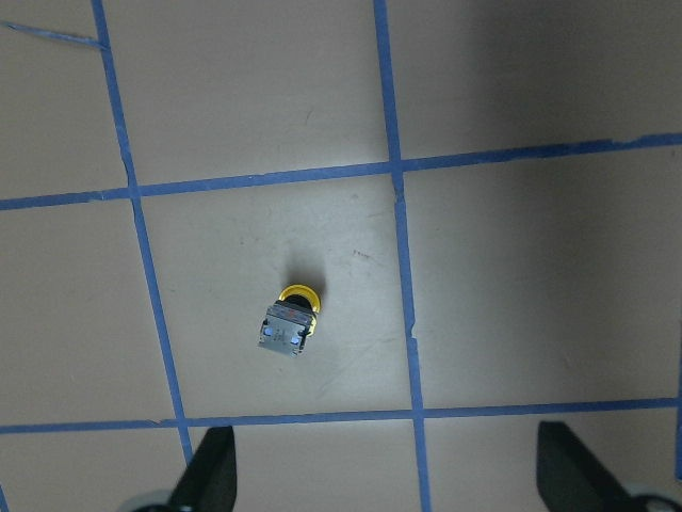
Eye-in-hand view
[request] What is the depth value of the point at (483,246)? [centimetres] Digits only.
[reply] 43.8
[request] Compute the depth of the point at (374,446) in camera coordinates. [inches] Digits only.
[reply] 19.5
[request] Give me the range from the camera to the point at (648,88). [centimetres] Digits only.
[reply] 39.4
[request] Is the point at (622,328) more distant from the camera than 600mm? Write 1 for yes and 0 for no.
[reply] 0
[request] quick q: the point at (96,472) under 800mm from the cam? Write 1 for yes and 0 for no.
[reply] 1
